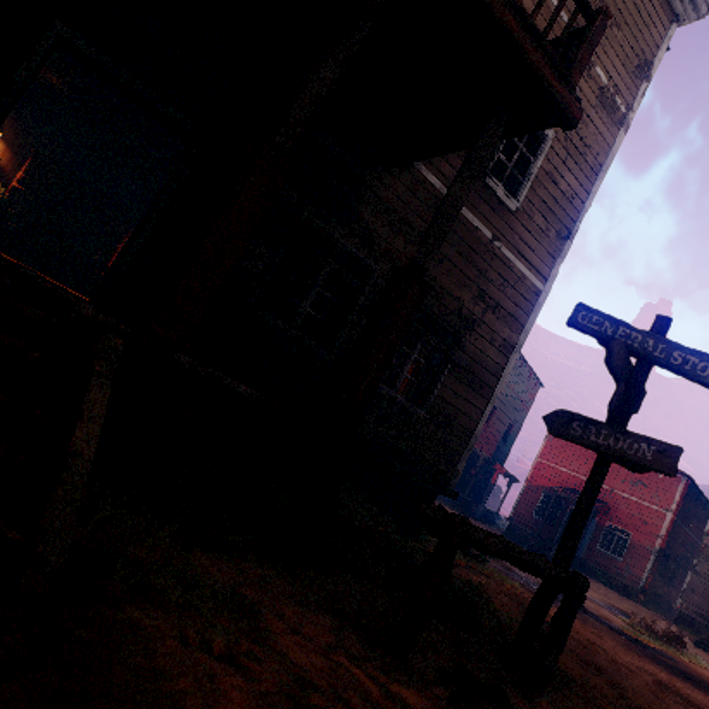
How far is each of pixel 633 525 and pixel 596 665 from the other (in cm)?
2484

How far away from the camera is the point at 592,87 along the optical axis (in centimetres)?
981

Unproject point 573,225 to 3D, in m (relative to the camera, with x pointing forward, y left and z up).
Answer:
(10.09, -4.17, 2.44)

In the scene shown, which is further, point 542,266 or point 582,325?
point 542,266

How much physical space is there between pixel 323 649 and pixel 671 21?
13.2 m

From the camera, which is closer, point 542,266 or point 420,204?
point 420,204

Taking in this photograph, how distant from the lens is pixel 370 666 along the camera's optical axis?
2.96m

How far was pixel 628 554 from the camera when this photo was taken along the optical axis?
27.1 metres

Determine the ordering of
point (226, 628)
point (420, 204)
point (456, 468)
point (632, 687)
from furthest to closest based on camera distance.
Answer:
1. point (456, 468)
2. point (420, 204)
3. point (632, 687)
4. point (226, 628)

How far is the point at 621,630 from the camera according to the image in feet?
40.1

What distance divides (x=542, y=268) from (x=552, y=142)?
7.26 ft

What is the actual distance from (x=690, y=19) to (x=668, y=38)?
708 mm

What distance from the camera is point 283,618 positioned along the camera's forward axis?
3.10m

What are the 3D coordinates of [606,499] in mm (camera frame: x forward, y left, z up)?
(29040, -13815, -7901)

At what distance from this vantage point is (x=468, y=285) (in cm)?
902

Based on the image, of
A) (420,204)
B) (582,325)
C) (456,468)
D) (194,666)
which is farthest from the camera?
(456,468)

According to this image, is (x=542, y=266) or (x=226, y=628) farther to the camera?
(x=542, y=266)

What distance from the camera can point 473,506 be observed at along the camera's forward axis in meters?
33.7

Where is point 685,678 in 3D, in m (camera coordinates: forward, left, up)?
(9.47, -5.98, -5.83)

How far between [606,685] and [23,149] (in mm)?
18009

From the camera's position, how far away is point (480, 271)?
357 inches

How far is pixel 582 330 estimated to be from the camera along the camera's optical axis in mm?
5215

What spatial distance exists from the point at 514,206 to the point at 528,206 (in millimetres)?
405
